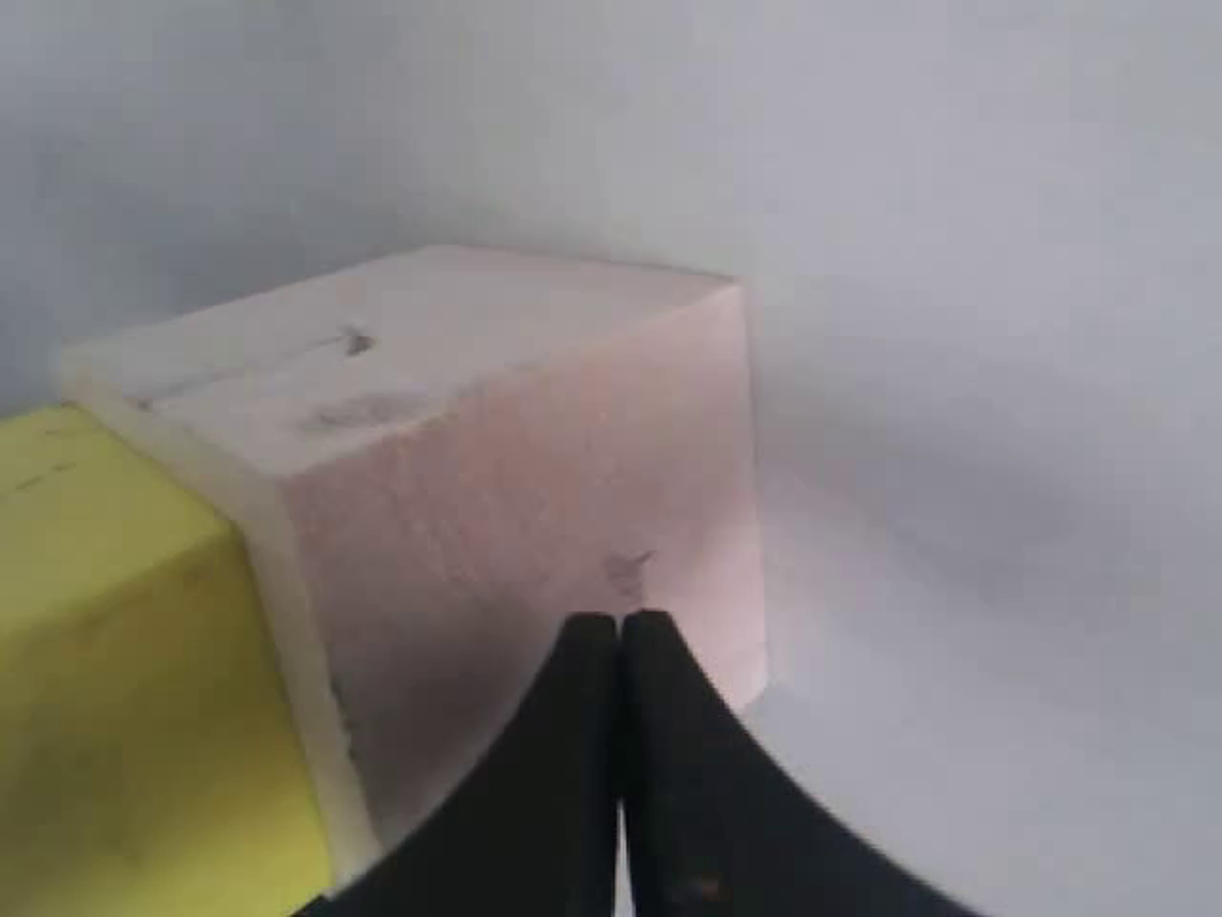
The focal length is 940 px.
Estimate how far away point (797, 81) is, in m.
0.132
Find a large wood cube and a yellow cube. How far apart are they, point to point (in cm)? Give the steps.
Large wood cube: at (464, 447), depth ~ 11.8 cm
Yellow cube: at (159, 797), depth ~ 11.9 cm
Gap in the image plane ~ 5.8 cm
Depth gap = 11.9 - 11.8 = 0.1 cm
Straight-line distance = sqrt(gap in the image plane**2 + depth gap**2) = sqrt(5.8**2 + 0.1**2) = 5.8 cm
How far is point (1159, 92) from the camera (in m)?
0.102
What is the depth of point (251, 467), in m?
0.106
